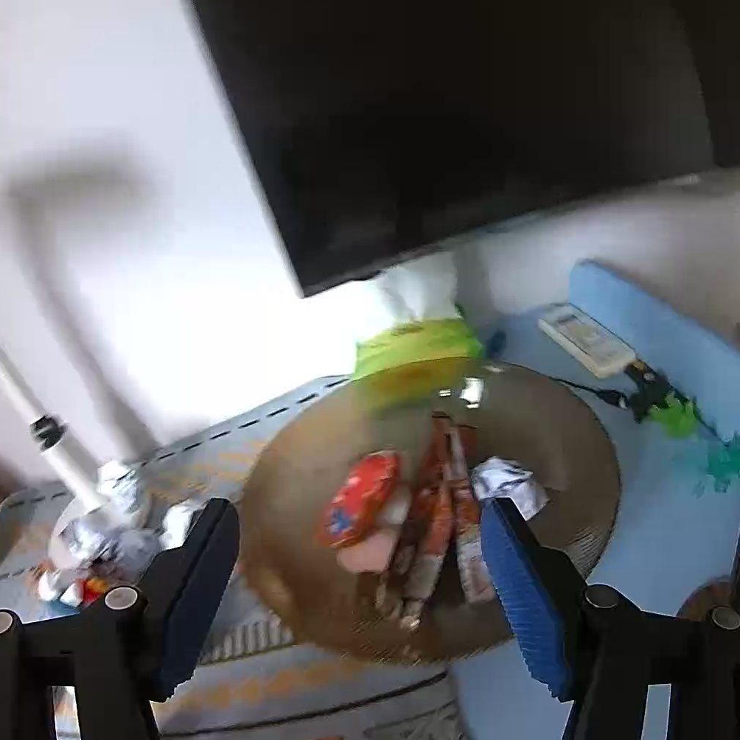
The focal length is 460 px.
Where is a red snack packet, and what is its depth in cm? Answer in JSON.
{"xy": [349, 517], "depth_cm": 31.7}
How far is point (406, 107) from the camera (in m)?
0.305
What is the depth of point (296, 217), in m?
0.341
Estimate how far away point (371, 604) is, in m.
0.273
